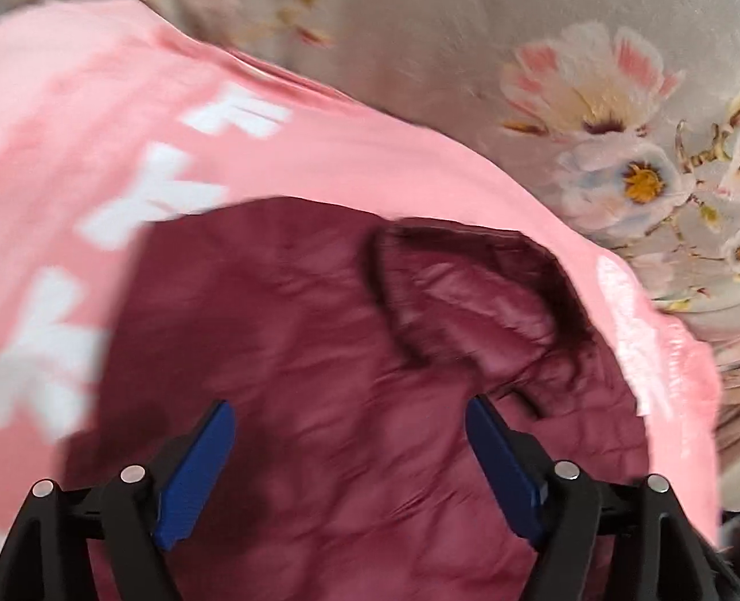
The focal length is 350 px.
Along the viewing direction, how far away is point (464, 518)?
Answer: Depth: 7.4 inches.
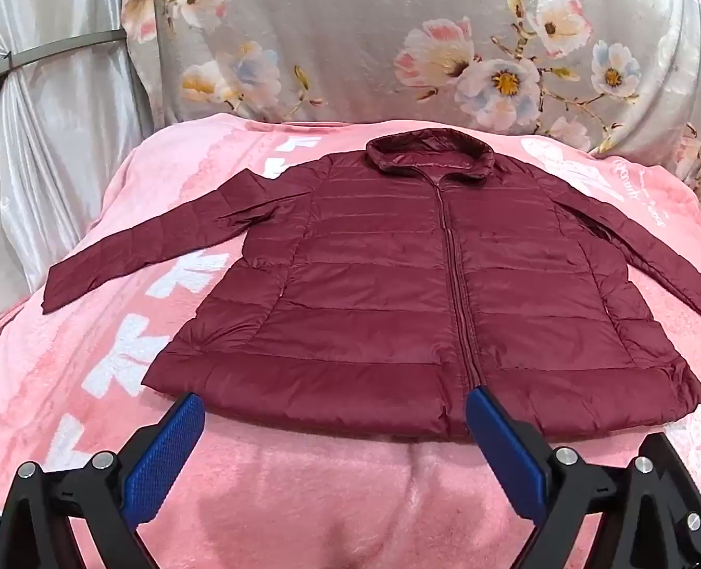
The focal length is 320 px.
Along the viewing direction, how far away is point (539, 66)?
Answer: Depth: 19.8 inches.
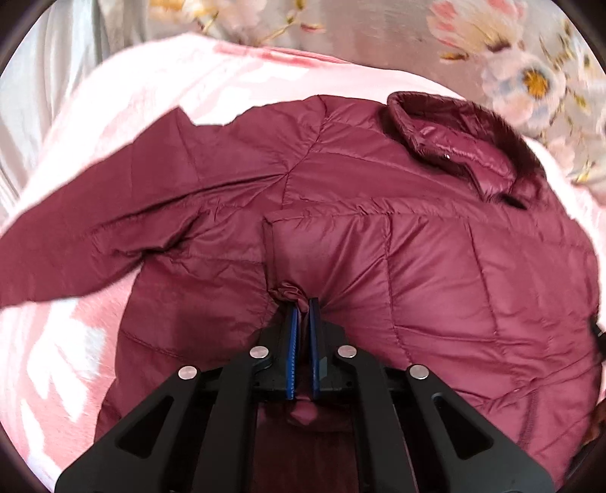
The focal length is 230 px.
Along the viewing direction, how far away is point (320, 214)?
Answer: Depth: 5.2 inches.
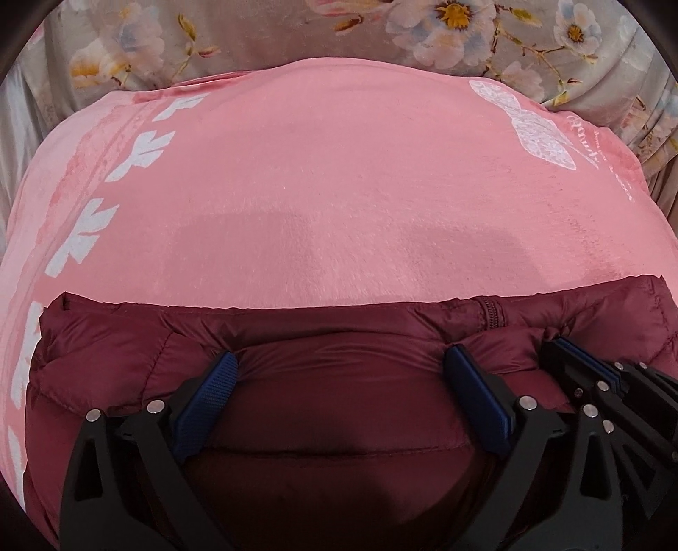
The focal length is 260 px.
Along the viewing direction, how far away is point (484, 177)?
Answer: Depth: 8.0 inches.
